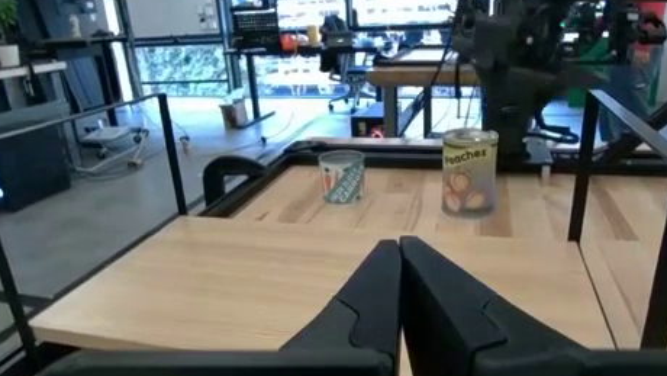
**Question:** Give me the depth of the point at (260,272). (in cm) Use a full sentence.
**Answer:** The camera sees the point at (260,272) at a depth of 40.1 centimetres.

**Question:** Find the distance between the point at (606,188) and the camera. (in cm) Use a full sentence.
**Answer:** Along the camera's viewing axis, the point at (606,188) is 64.0 centimetres out.

**Question:** The point at (225,173) — depth? (in cm) Use a full sentence.
**Answer:** The point at (225,173) is at a depth of 72.0 centimetres.

**Question:** How far away from the viewer does the point at (309,176) sit? (in cm) Use a full sentence.
**Answer:** The range from the camera to the point at (309,176) is 76.2 centimetres.

**Question:** Could you estimate how far the point at (36,18) is from the camera? (in cm) Use a full sentence.
**Answer:** From the lens, the point at (36,18) is about 370.1 centimetres away.

**Question:** distance from the point at (309,176) to the point at (260,272)? (in cm) Use a full sentence.
**Answer:** The straight-line distance between the point at (309,176) and the point at (260,272) is 37.3 centimetres.

